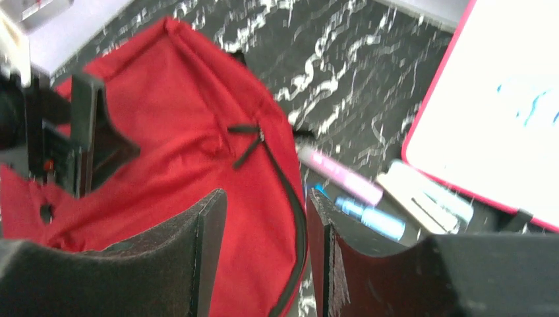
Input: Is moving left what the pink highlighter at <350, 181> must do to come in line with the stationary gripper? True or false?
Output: True.
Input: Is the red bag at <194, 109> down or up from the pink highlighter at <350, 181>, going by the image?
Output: Up.
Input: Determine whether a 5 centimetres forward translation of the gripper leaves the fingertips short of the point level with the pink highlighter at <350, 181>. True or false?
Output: True.
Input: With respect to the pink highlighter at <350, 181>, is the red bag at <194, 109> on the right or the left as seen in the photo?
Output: Left.
